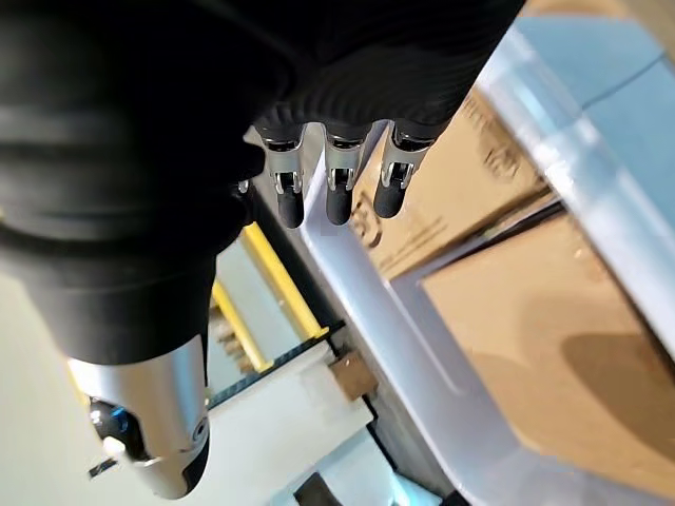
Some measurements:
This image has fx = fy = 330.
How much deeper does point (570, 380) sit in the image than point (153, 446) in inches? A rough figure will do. Approximately 11 inches.
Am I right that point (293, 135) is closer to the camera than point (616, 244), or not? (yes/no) Yes.
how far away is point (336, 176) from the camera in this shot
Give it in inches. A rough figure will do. Approximately 6 inches.
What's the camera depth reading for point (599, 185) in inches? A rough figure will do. Approximately 7 inches.
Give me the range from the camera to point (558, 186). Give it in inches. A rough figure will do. Approximately 7 inches.
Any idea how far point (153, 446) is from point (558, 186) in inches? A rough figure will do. Approximately 9 inches.
